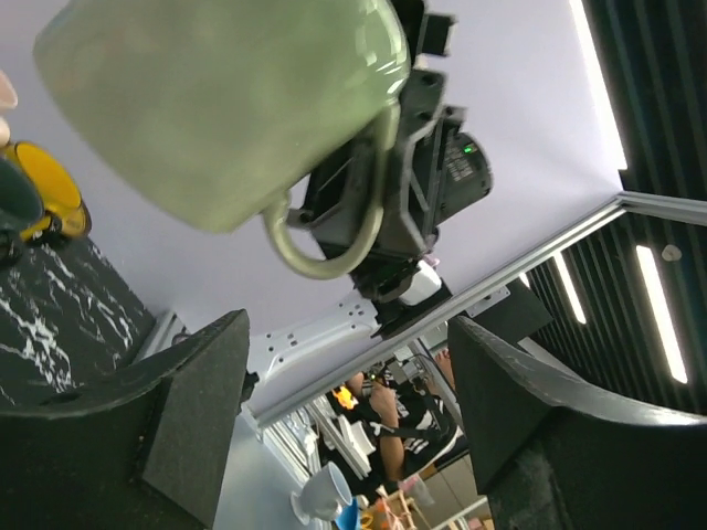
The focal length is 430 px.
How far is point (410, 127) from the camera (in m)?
0.193
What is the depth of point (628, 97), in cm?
240.8
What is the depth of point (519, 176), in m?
0.865
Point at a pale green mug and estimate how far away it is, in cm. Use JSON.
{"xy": [212, 102], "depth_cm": 11.2}
